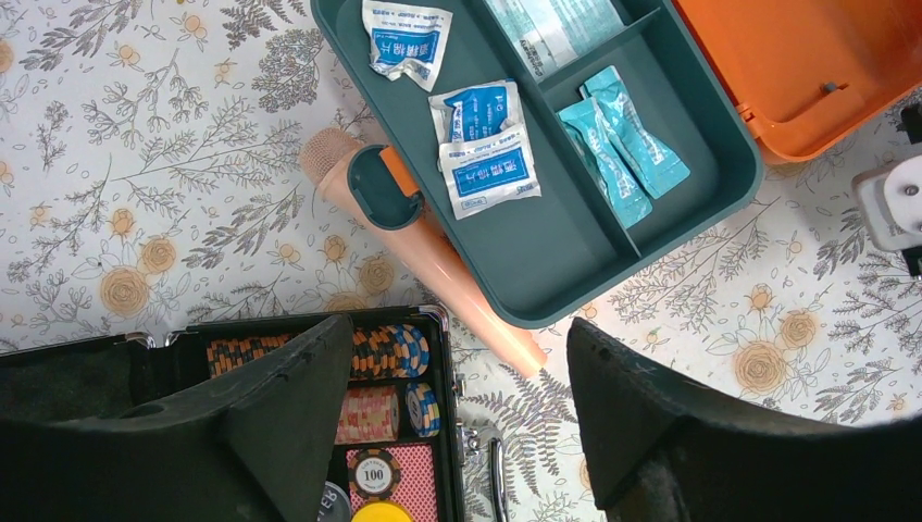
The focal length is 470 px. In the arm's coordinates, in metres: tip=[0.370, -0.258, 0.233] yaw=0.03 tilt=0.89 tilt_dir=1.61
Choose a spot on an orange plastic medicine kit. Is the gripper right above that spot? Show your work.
Orange plastic medicine kit: at (565, 250)
Where the gripper would land: (462, 295)
Error right in the picture: about 0.058 m
Error up in the picture: about 0.029 m
Picture right, in the arm's axes = (cos(yaw), sin(yaw)) = (cos(0.03), sin(0.03)) = (1.000, 0.030)
Picture up, in the arm's axes = (-sin(yaw), cos(yaw)) = (-0.030, 1.000)
Move = error right * picture right + error up * picture up = 0.058 * (1.000, 0.030) + 0.029 * (-0.030, 1.000) = (0.057, 0.031) m
Target = tip + move = (0.370, -0.258) + (0.057, 0.031) = (0.427, -0.227) m
Length of the move = sqrt(0.057^2 + 0.031^2) = 0.065 m
Lined up (within 0.02 m)? 0.065 >= 0.02, so no
